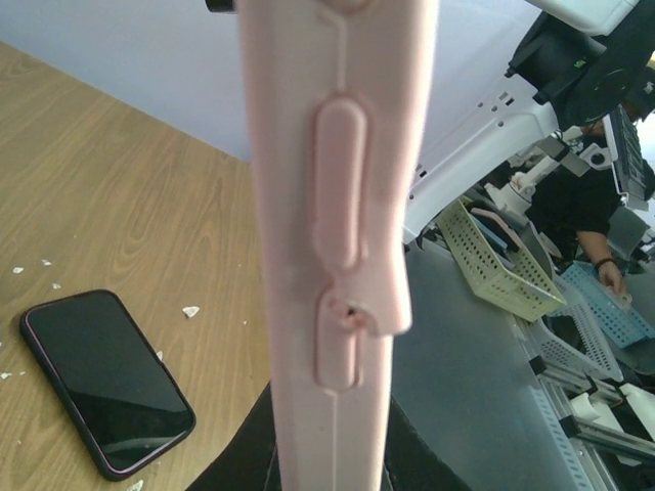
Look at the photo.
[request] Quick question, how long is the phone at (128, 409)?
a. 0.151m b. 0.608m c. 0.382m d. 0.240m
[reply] a
